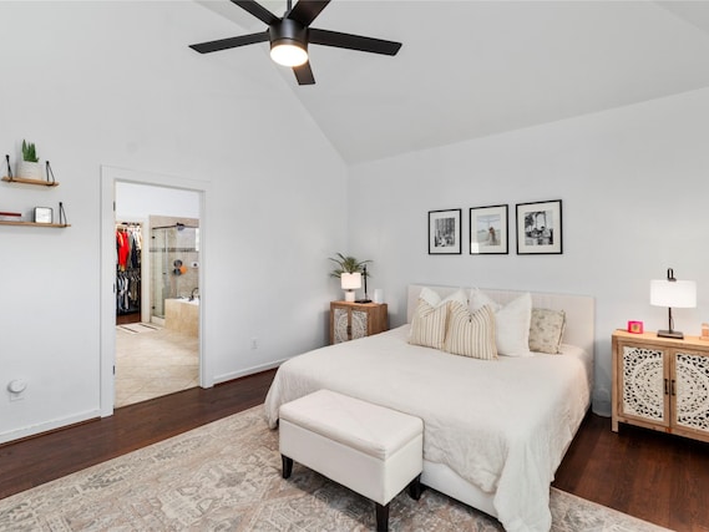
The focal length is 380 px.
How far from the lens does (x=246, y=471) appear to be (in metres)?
2.41

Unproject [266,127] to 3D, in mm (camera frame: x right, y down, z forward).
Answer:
(-1057, -1648, 4506)

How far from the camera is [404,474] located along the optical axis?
1.97 meters

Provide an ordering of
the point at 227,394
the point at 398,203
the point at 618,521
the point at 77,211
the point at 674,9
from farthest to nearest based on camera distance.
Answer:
the point at 398,203, the point at 227,394, the point at 77,211, the point at 674,9, the point at 618,521

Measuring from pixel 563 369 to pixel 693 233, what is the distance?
5.18 feet

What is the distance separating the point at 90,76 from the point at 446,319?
12.0 ft

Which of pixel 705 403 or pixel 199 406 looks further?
pixel 199 406

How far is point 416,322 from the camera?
3513 millimetres

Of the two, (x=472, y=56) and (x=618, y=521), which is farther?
(x=472, y=56)

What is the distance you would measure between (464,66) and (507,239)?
177cm

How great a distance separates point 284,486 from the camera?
2.26 m

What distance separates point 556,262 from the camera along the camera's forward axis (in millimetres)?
3749

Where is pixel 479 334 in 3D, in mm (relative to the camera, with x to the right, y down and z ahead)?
(1003, 552, 3079)

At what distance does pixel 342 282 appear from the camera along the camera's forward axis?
4.99 metres

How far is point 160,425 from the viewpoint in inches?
122

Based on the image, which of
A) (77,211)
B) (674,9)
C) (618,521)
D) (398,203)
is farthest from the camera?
(398,203)

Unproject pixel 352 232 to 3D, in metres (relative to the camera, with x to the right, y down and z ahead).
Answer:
(-0.04, -0.49, 5.54)

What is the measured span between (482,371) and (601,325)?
1582 millimetres

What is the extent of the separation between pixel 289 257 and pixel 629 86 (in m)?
3.78

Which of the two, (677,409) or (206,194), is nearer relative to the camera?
(677,409)

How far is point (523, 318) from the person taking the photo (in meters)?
3.25

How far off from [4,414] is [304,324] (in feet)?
9.80

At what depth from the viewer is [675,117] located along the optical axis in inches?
124
